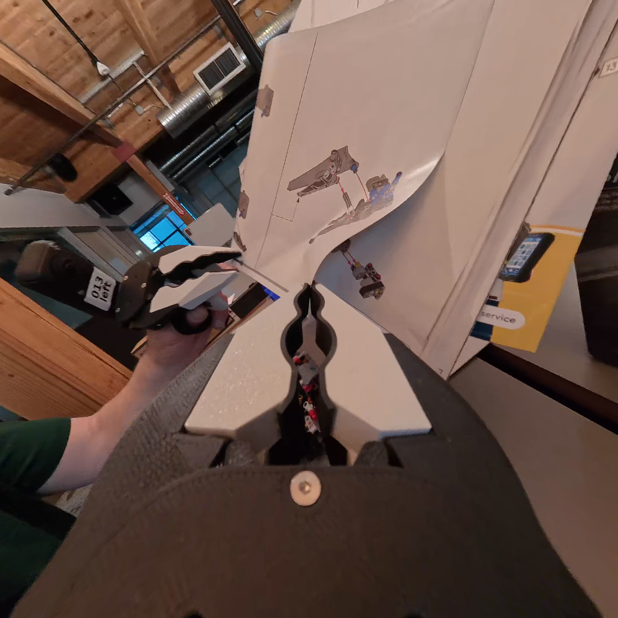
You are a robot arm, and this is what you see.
Operator: Who's closer to the camera, pixel (483, 234) or pixel (338, 95)?
Robot: pixel (483, 234)
Operator: When you look at this picture and think about how far things are from the camera, which would you say is nearer, pixel (237, 314) or pixel (328, 186)?
Robot: pixel (328, 186)
Operator: How much farther from the camera is pixel (70, 181) than pixel (90, 340), in mm?
Robot: 3048 millimeters
Operator: How far does pixel (179, 416) lie from the point of view of this shot, in mm?
Robot: 66 millimeters
Operator: Pixel (338, 95) and pixel (483, 234): distance, in mm?
Robot: 134 millimeters
